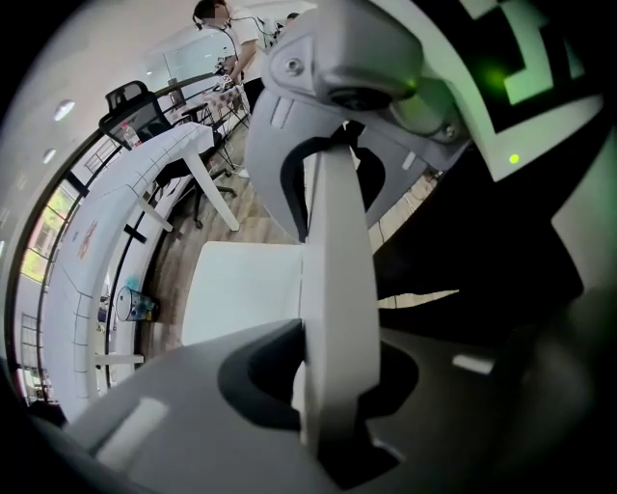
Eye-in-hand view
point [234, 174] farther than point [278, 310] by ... 86.3cm
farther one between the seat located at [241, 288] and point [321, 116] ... The seat located at [241, 288]
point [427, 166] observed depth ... 7.8cm
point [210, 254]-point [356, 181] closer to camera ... Point [356, 181]
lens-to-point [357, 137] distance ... 7.3cm
